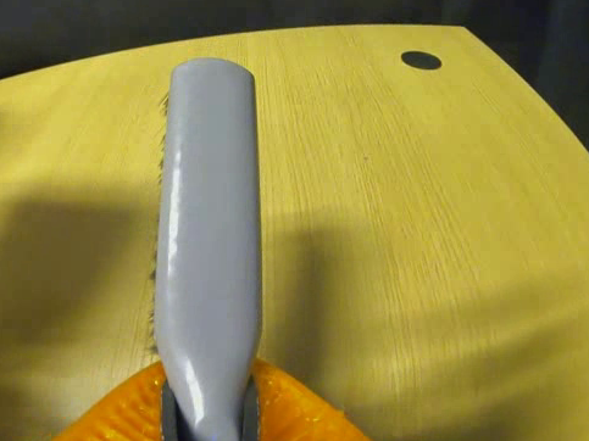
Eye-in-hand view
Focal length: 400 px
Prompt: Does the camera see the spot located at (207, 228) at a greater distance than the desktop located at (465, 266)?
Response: No

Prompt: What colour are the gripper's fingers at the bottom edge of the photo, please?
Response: Bright orange.

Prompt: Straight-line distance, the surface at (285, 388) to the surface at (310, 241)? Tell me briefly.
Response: approx 14.3 cm

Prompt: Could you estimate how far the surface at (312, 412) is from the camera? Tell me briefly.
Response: 10.4 cm or so.

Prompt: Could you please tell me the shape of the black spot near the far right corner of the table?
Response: The black spot is round, appearing as an oval from this angle.

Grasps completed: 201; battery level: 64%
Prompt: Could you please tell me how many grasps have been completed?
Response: So far, 201 grasps have been completed.

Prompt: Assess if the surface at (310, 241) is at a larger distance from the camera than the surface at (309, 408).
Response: Yes

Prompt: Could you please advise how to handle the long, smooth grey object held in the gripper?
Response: Please keep a firm, even grip on it so that its smooth surface doesn't slip or twist.

